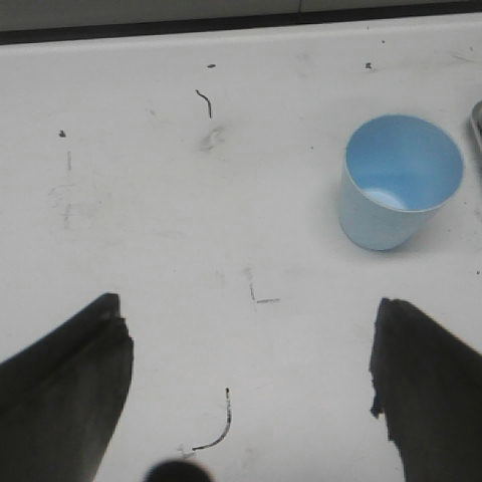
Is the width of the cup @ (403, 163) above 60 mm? Yes
